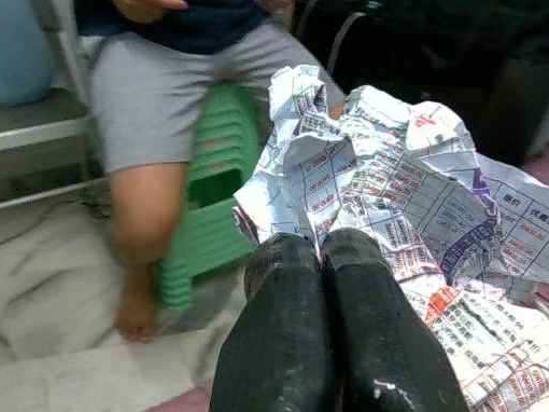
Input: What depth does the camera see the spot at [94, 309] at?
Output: 43.9 in
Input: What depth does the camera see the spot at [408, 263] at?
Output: 4.9 in
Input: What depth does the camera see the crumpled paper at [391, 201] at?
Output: 5.0 in
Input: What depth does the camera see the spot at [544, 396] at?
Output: 4.0 in
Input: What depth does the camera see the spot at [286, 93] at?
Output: 4.7 in
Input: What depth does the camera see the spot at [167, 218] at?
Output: 30.2 in
